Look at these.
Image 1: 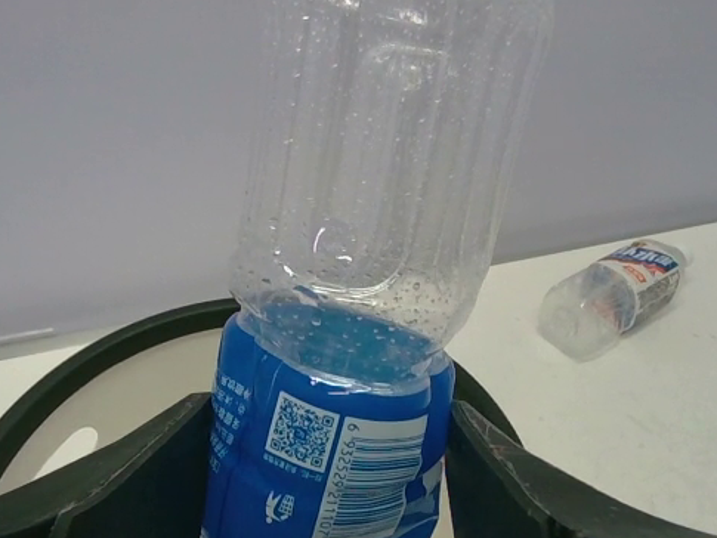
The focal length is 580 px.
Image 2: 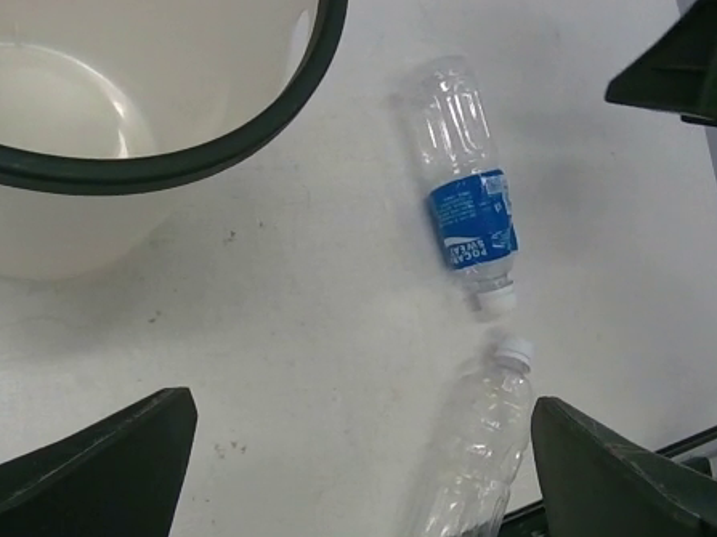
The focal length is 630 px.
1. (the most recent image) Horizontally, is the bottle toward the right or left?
right
